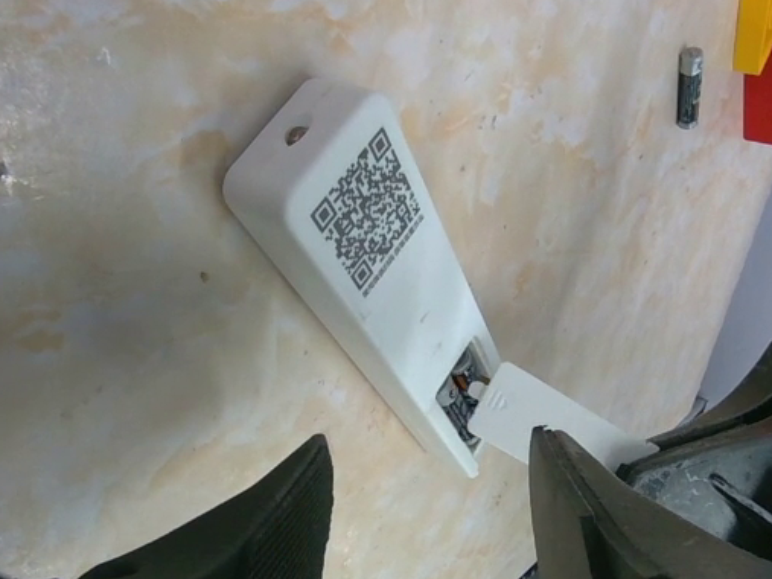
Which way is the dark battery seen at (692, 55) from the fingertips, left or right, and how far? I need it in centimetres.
12.0 centimetres right.
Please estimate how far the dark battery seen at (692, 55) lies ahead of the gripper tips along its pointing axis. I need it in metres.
0.232 metres.
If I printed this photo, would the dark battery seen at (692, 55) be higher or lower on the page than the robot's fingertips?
Higher.
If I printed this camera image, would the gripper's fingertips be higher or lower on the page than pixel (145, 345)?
Lower.
